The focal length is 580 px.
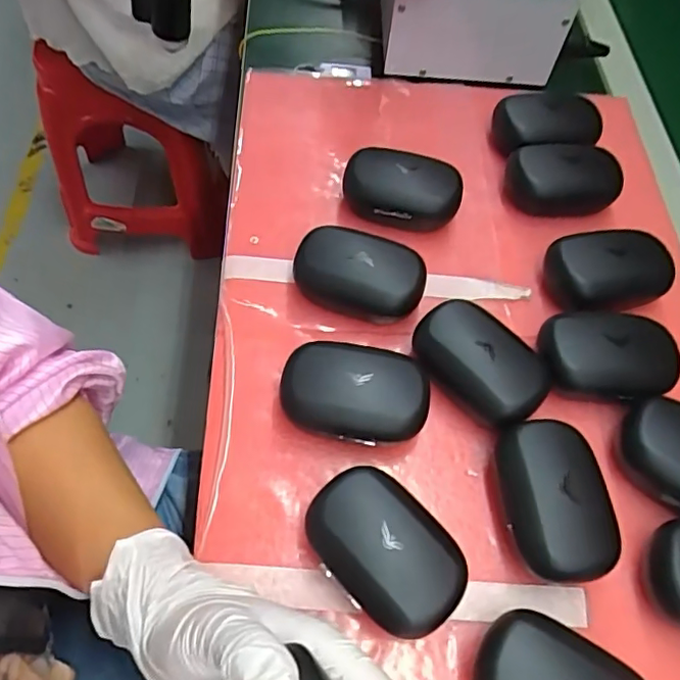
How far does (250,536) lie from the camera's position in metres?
0.32

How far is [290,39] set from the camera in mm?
602

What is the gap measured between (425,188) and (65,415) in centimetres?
27.9

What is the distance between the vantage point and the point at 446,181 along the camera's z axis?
0.42 meters

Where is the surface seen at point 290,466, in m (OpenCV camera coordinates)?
(-0.029, 0.074, 0.342)

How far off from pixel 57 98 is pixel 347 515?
1.07 meters

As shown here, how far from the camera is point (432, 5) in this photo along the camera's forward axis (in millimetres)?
466

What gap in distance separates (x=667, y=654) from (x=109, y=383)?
35.5cm

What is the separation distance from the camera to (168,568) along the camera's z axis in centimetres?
26.9

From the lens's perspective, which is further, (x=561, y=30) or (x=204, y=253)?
(x=204, y=253)

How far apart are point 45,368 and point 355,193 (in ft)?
0.79

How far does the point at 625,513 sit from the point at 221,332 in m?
0.27

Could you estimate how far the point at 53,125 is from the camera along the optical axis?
1.14 m

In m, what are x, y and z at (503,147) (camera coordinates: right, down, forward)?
(0.136, -0.160, 0.482)

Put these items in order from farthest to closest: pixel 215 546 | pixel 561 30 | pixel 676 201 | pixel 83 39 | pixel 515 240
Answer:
pixel 83 39 → pixel 676 201 → pixel 561 30 → pixel 515 240 → pixel 215 546

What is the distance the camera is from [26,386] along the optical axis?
31.5 centimetres

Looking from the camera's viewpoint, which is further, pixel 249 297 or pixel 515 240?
pixel 515 240

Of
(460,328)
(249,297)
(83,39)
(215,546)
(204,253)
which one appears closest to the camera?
(215,546)

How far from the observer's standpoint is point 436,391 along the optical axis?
1.206 feet

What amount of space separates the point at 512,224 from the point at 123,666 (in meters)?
0.40

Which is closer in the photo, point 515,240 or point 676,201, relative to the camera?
point 515,240

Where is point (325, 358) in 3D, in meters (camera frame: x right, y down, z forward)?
(-0.009, 0.011, 0.343)

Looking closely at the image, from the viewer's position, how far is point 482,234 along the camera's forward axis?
0.45 m
